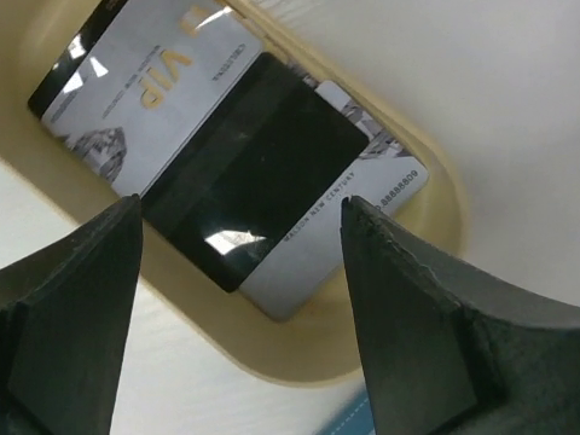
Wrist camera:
If the silver-faced card at pixel (148, 85) stays put and the credit cards at pixel (268, 156) is nudged so they touch, which way is the credit cards at pixel (268, 156) nudged, right or left, as the camera sees it? left
Suppose the silver-faced card at pixel (148, 85) gets carried past the credit cards at pixel (268, 156) to its far side. Would it go left or right across the image? right
If you crop this photo from the top edge downward, is the credit cards at pixel (268, 156) the last of the two to be cut away, compared with the silver-faced card at pixel (148, 85)? yes
